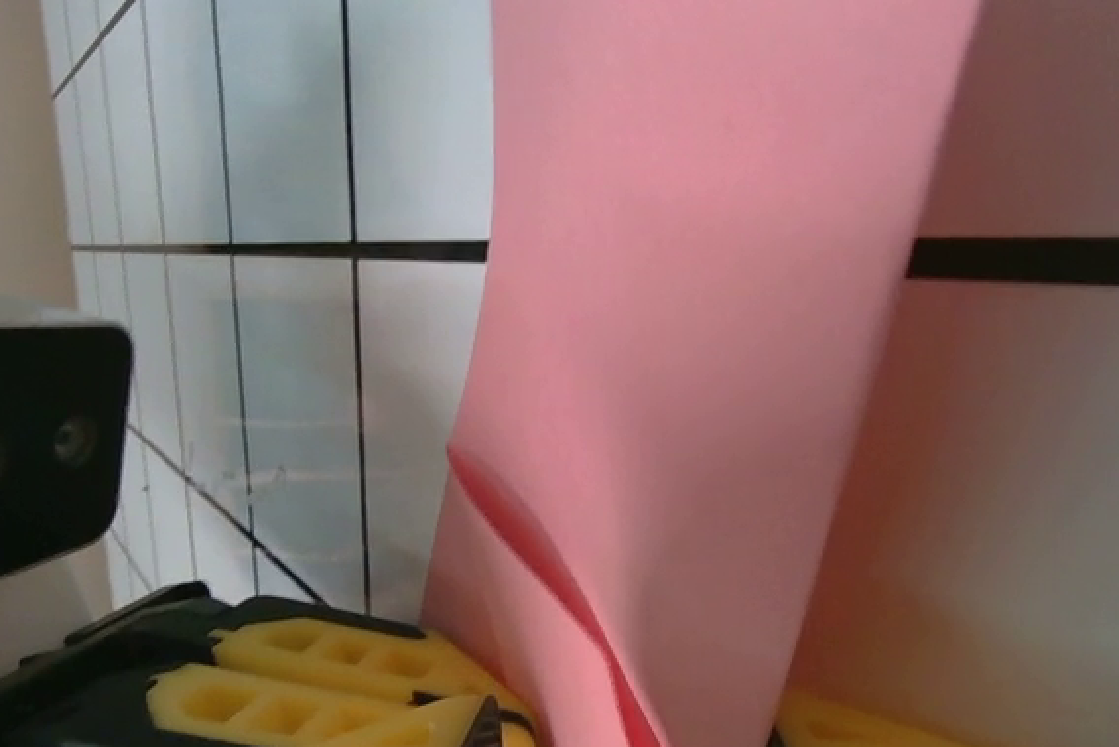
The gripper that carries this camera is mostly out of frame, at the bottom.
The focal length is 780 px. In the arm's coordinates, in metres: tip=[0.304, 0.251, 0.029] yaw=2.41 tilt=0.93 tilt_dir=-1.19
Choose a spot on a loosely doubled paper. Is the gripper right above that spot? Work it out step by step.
Loosely doubled paper: at (702, 320)
Spot straight below the gripper: (670, 712)
Error right in the image ≈ 0.005 m
Error up in the image ≈ 0.049 m
Image right, in the arm's axes = (cos(yaw), sin(yaw)) = (cos(2.41), sin(2.41)) = (-0.744, 0.668)
Image up, in the arm's axes = (-sin(yaw), cos(yaw)) = (-0.668, -0.744)
Move = error right × image right + error up × image up = 0.005 × (-0.744, 0.668) + 0.049 × (-0.668, -0.744) = (-0.036, -0.033) m
New position = tip + move = (0.304, 0.251) + (-0.036, -0.033) = (0.268, 0.218) m
Length of the move = √((-0.036)² + (-0.033)²) = 0.049 m
Lined up (within 0.02 m)? 0.049 ≥ 0.02, so no
